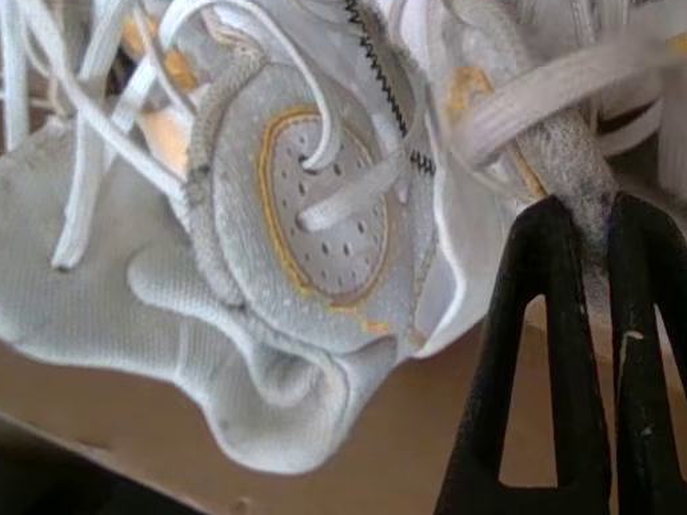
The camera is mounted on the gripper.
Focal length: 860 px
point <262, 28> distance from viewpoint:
176 mm
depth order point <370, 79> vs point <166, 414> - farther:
point <166, 414>
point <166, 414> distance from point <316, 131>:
111 mm
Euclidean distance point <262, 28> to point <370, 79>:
23 mm
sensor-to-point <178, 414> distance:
251 mm
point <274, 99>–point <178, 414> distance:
111 mm
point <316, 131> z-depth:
175 mm
